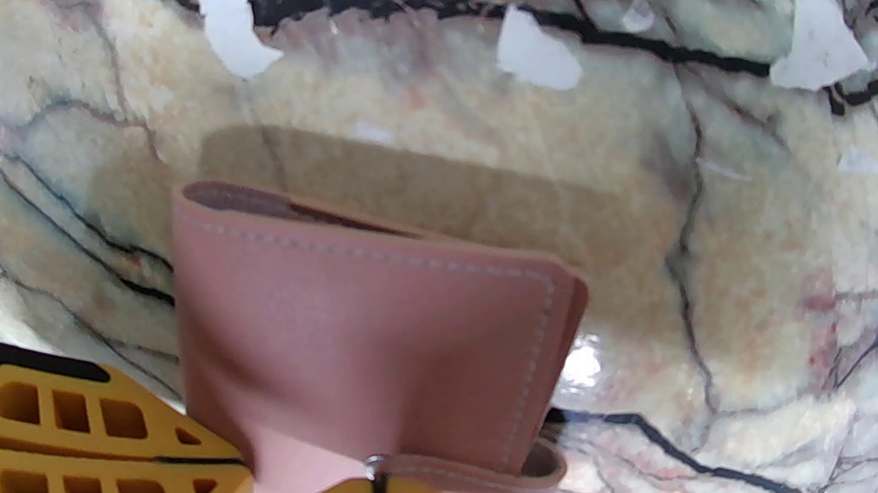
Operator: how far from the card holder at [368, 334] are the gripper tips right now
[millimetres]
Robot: 24 mm.
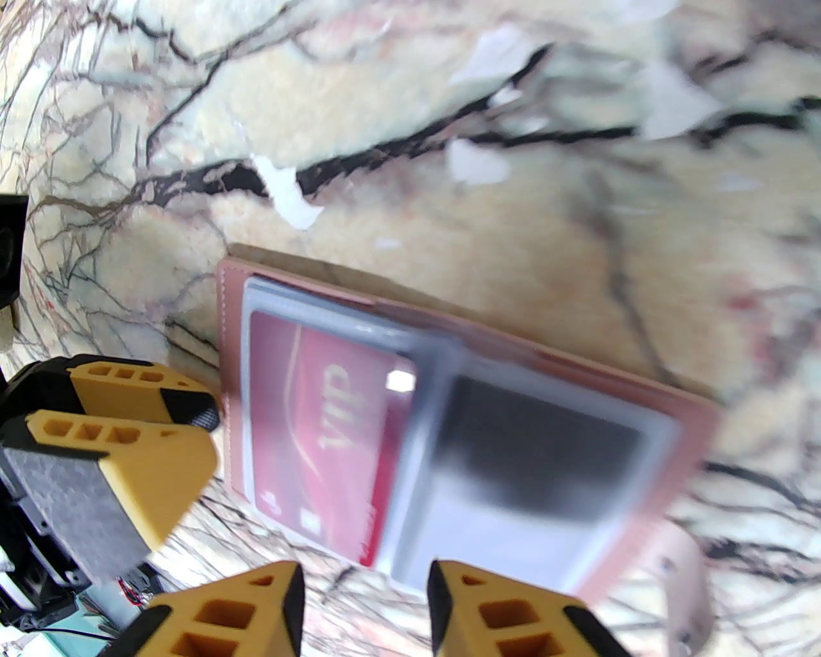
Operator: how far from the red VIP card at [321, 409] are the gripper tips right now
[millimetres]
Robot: 46 mm.
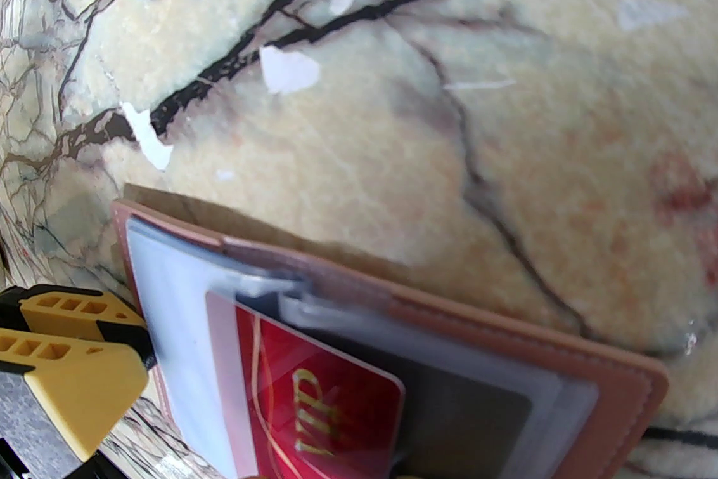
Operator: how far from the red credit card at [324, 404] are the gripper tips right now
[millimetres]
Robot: 16 mm.
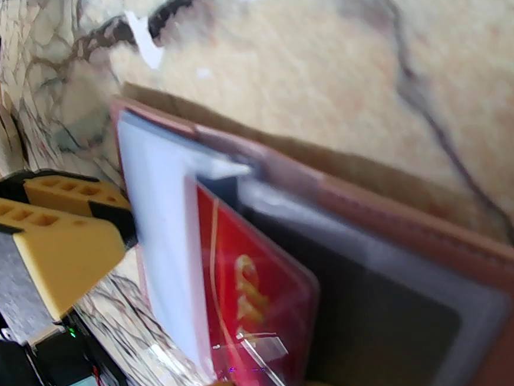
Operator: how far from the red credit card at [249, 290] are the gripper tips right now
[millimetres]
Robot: 23 mm.
